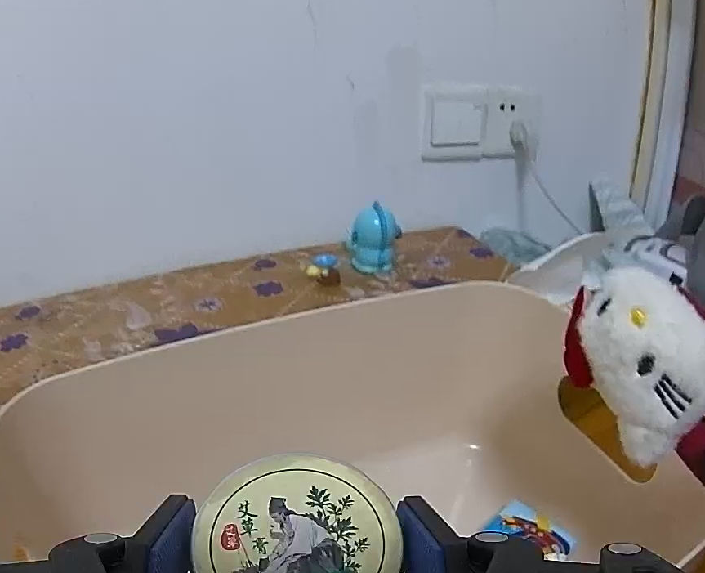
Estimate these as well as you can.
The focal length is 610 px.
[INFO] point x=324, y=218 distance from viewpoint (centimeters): 69
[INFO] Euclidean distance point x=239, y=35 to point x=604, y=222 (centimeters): 57
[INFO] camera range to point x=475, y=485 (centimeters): 36
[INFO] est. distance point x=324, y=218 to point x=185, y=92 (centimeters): 21
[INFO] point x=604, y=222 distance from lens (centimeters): 84
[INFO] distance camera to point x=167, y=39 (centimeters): 53
